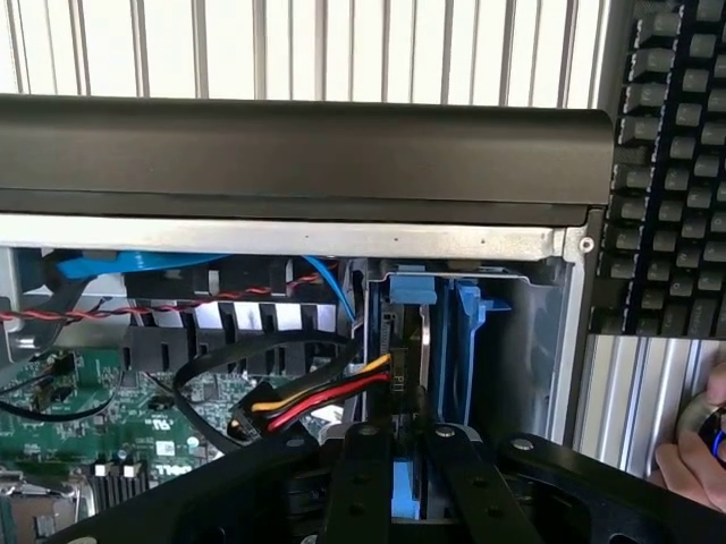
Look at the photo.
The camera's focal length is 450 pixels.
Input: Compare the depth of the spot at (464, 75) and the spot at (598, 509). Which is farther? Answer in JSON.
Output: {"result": "spot at (464, 75)"}
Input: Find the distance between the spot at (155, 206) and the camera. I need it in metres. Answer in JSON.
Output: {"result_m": 0.142}
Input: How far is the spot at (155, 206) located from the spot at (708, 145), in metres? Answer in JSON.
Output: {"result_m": 0.313}
